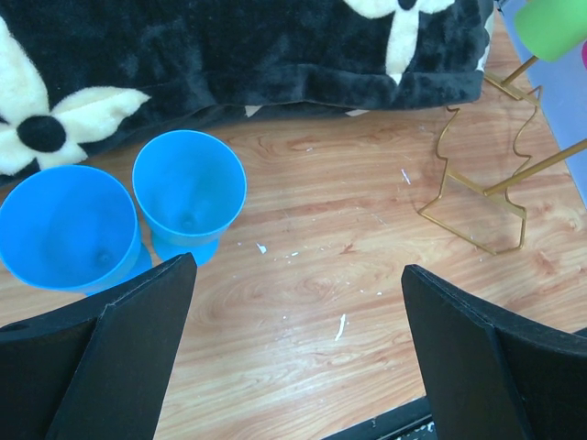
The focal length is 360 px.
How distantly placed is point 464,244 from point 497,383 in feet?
1.675

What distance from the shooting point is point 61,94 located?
0.890 ft

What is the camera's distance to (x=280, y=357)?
0.409m

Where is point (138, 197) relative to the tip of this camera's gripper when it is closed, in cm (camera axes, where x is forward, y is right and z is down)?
(10.8, -11.5, -3.7)

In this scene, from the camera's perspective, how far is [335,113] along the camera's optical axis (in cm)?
45.6

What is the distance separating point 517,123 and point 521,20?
27.3cm

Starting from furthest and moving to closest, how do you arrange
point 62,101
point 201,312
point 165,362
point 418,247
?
point 418,247 > point 201,312 > point 62,101 > point 165,362

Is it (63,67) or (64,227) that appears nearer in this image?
(63,67)

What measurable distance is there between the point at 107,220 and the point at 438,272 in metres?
0.426

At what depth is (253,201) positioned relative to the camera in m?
0.454

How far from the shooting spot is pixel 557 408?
0.200ft

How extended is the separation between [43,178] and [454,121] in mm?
596

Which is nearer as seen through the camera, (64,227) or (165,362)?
(165,362)

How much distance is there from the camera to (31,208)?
0.813ft

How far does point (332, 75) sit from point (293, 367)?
1.064ft

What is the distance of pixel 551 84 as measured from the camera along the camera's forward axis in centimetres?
75.4

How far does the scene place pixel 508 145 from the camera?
641 millimetres

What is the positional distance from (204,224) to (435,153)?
15.74 inches

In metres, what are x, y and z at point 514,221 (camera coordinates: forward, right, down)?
(0.591, 0.357, -0.003)

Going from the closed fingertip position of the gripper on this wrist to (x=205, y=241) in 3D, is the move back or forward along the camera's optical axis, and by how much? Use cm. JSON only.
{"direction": "forward", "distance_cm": 13.5}

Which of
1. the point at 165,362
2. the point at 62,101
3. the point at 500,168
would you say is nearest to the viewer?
the point at 165,362

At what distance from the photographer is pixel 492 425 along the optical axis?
79 mm

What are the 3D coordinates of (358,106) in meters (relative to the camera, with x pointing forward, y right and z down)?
(0.393, 0.065, -0.128)

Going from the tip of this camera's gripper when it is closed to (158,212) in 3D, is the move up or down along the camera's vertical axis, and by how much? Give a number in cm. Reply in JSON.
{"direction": "up", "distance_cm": 2.9}

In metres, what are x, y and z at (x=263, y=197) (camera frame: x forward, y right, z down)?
(0.461, -0.046, -0.033)

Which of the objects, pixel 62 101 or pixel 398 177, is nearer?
pixel 62 101

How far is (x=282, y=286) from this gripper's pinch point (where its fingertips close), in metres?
0.291
